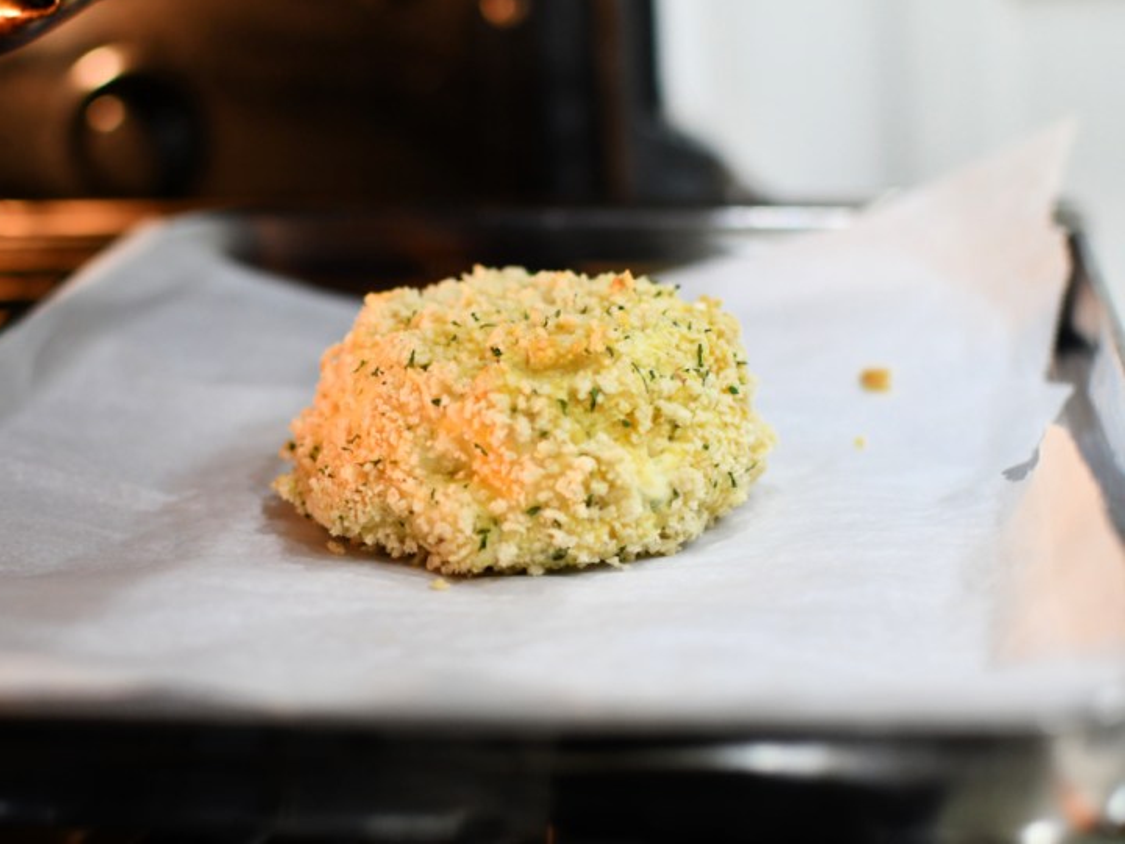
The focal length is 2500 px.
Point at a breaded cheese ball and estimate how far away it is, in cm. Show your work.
Location: (527, 422)
Edge pixels: (288, 446), (752, 408)
Size in pixels = sqrt((752 - 288)^2 + (446 - 408)^2) = 466 px
True size ≈ 10.0 cm
Distance = focal length * true size / size in pixels = 2500 * 10.0 / 466 = 53.6 cm
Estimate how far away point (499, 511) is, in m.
0.523
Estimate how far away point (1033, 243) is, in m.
0.662
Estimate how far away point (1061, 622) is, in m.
0.457
